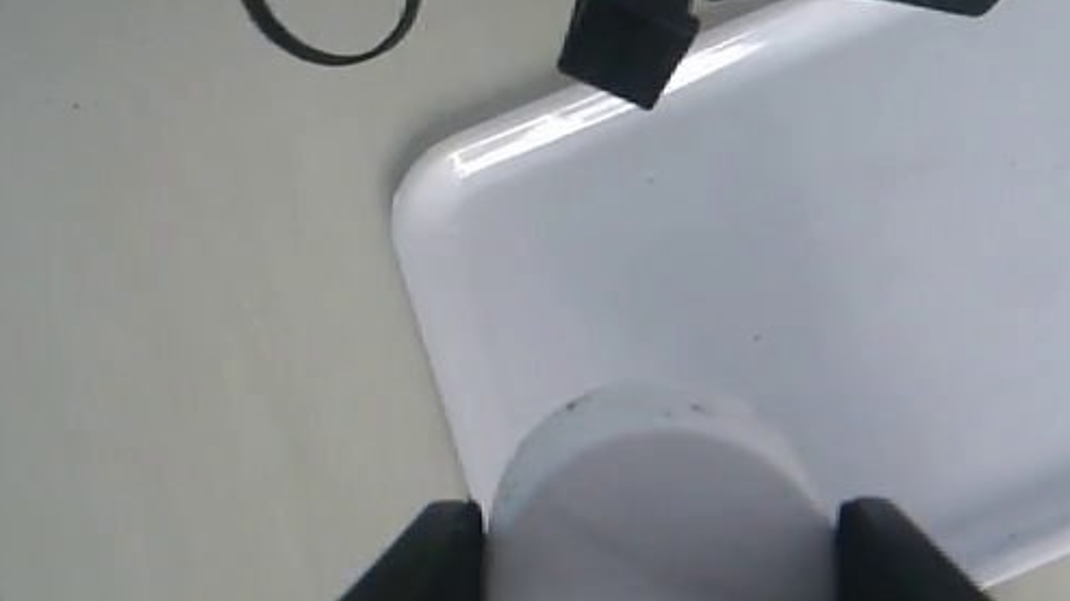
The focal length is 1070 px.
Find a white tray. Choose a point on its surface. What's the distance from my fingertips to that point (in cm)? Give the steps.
Where the fingertips would meet: pixel (664, 582), depth ≈ 12.0 cm
White tray: pixel (1008, 259), depth ≈ 33.7 cm
Forward = object depth − fingertip depth = 33.7 − 12.0 = 21.7 cm
Right of the fingertips ≈ 11.1 cm
Down from the fingertips ≈ -4.1 cm
Distance = √(forward² + right² + down²) = √(21.7² + 11.1² + (-4.1)²) = 24.7 cm
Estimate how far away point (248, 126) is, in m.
0.396
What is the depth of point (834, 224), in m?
0.349
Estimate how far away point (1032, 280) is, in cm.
33.3
